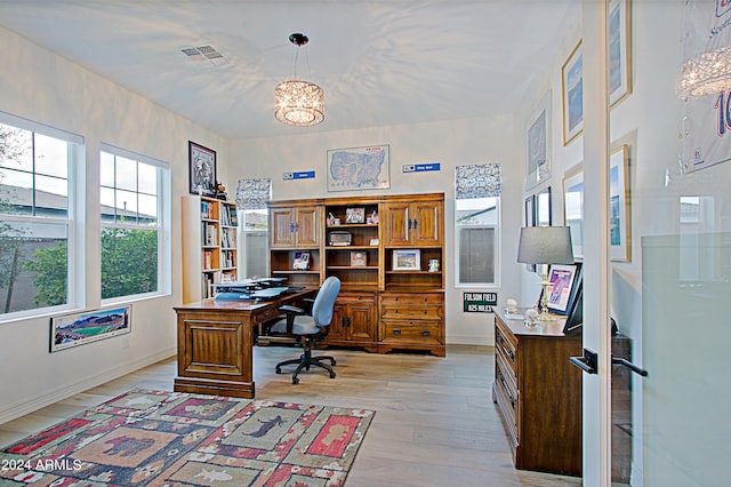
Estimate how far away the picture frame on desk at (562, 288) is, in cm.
261.9
